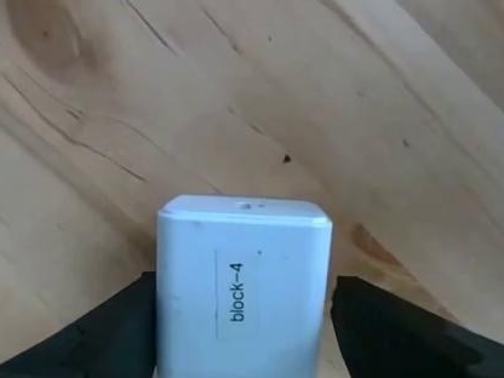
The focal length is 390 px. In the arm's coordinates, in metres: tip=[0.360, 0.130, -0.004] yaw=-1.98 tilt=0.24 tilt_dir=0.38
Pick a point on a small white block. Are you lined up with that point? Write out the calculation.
Small white block: pixel (242, 302)
Where the gripper would land: (253, 284)
Error right in the picture: about -0.001 m
Error up in the picture: about 0.004 m
Picture right, in the arm's axes = (cos(yaw), sin(yaw)) = (cos(-1.98), sin(-1.98)) = (-0.398, -0.917)
Picture up, in the arm's axes = (-sin(yaw), cos(yaw)) = (0.917, -0.398)
Move = error right * picture right + error up * picture up = -0.001 * (-0.398, -0.917) + 0.004 * (0.917, -0.398) = (0.004, -0.001) m
Goal = tip + move = (0.360, 0.130) + (0.004, -0.001) = (0.364, 0.129) m
Distance to move = sqrt(0.004^2 + (-0.001)^2) = 0.004 m
Lined up (within 0.02 m)? 0.004 < 0.02, so yes
